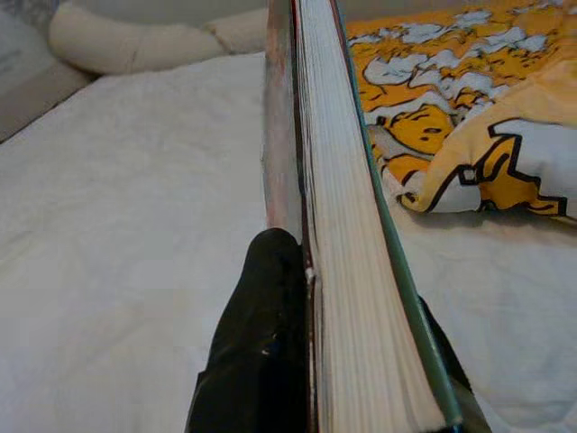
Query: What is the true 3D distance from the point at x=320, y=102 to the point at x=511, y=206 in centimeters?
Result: 32.1
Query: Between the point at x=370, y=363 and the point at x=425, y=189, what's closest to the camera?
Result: point at x=370, y=363
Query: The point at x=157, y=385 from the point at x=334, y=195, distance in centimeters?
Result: 27.3
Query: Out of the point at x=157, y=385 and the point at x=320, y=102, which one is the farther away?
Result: point at x=157, y=385
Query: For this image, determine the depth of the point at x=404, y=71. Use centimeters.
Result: 73.6
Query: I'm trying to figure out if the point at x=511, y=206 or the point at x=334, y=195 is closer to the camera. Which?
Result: point at x=334, y=195
